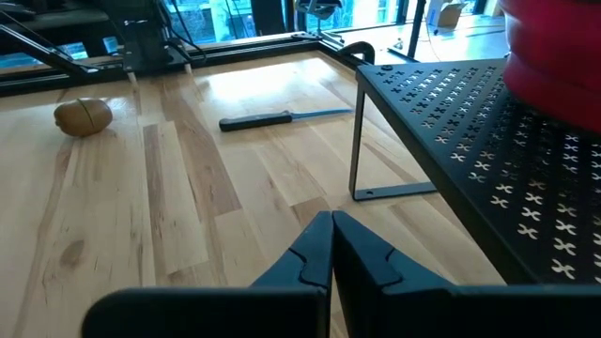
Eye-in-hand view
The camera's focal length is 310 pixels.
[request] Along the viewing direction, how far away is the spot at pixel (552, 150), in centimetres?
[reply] 15.4 cm
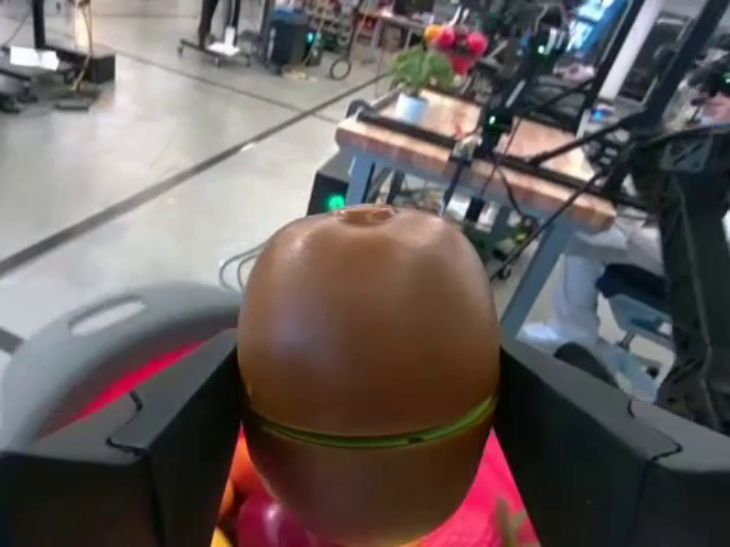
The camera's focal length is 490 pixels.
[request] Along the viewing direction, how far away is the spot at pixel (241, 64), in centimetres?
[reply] 536.6 cm
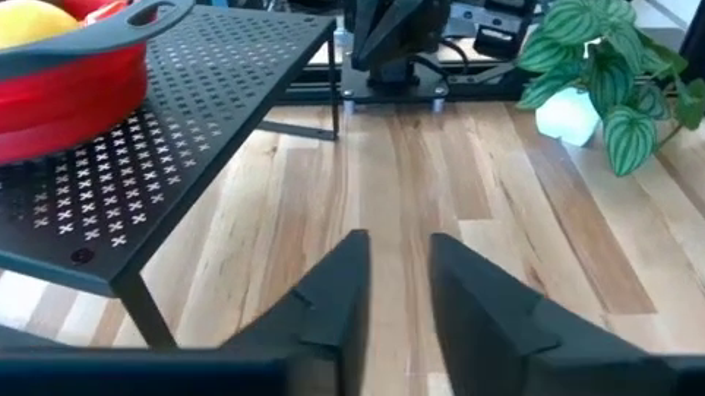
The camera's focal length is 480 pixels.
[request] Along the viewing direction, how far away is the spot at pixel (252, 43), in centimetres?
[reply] 40.2 cm
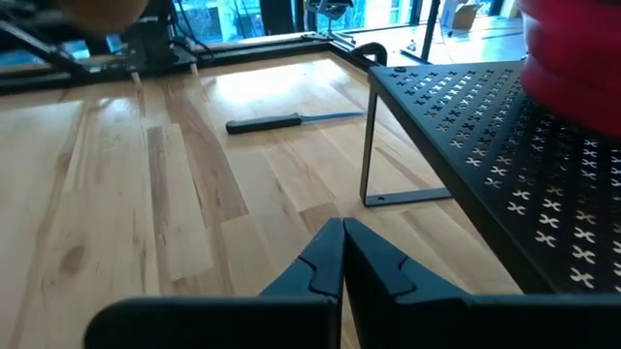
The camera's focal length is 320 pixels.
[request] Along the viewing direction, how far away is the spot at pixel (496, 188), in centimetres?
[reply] 13.4 cm
